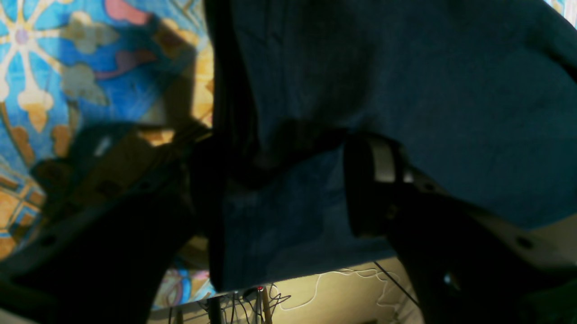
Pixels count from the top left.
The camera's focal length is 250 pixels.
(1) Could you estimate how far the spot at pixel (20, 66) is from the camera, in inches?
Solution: 2.9in
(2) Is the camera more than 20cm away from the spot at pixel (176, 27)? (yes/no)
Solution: no
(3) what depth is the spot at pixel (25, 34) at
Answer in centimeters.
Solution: 7.1cm
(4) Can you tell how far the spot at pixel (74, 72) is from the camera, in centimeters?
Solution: 7.9cm
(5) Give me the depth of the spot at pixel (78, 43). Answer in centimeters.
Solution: 7.5cm
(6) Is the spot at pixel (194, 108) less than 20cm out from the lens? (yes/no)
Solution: yes
